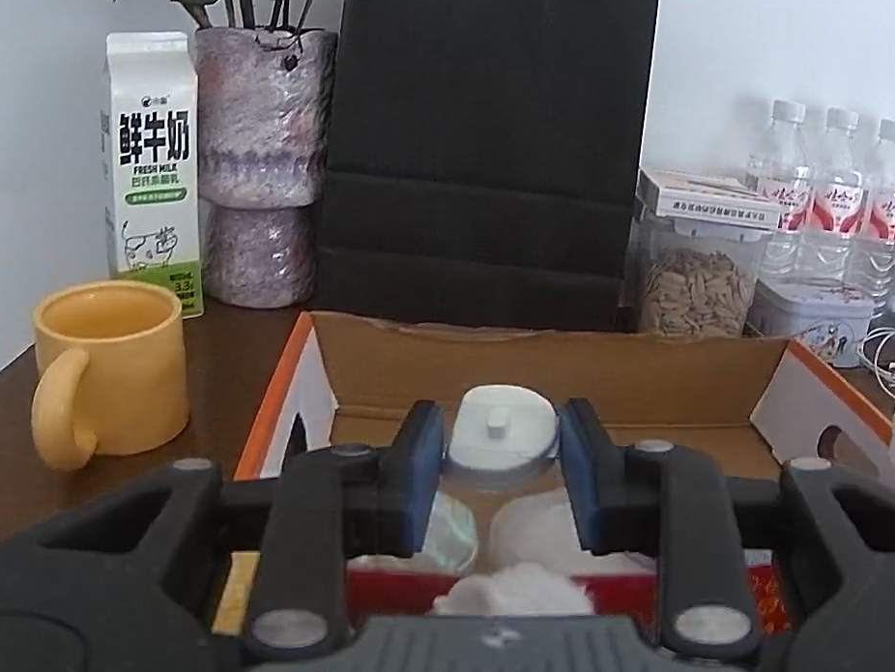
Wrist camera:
Query: After rotating this photo by 360 degrees, is the yellow mug to the left or right of the small white flip-top cap @ [501, 438]?
Result: Left
Query: An arm moving in from the image's left side grabs the first object it reaches horizontally. Which is it, the yellow mug or the small white flip-top cap @ [501, 438]?
Result: The yellow mug
Query: If they were matching objects, which would take up fewer pixels in this wrist-camera shot, the yellow mug or the small white flip-top cap @ [501, 438]?
Result: The yellow mug
Query: If a sonar at the camera pinged, whose echo would come back first, the small white flip-top cap @ [501, 438] or the yellow mug?
Result: The small white flip-top cap
